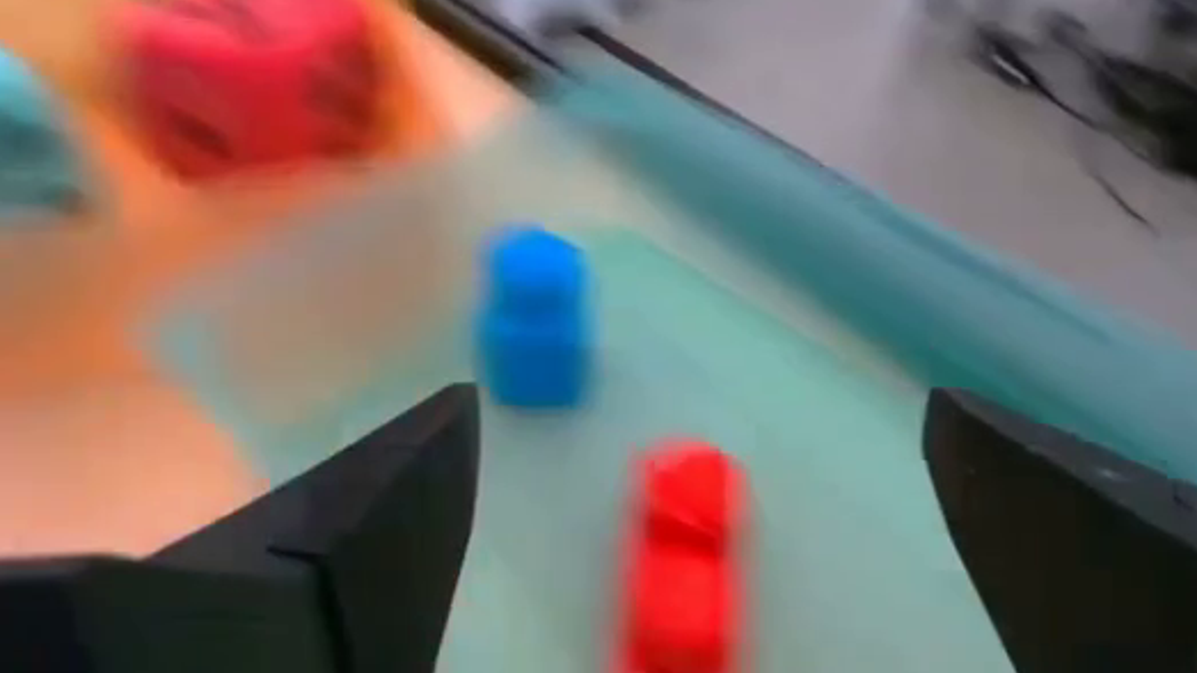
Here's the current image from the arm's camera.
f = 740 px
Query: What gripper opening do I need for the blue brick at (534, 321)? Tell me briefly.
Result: roughly 36 millimetres
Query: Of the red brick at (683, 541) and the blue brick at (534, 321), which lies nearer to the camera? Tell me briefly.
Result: The red brick, by the look of it.
